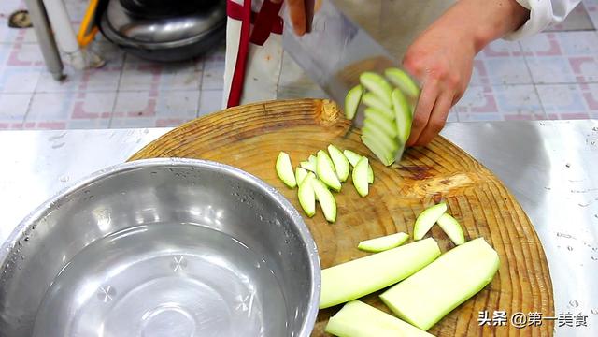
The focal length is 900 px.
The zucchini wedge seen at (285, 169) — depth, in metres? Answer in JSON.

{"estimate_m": 1.037}

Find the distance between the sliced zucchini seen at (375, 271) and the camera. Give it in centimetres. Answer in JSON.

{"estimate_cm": 94.0}

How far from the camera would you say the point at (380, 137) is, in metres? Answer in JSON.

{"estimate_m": 1.044}

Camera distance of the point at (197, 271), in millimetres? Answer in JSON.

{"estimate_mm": 938}

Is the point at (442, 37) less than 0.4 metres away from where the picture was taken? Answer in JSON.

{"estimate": false}

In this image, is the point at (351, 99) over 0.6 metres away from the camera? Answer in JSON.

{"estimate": true}

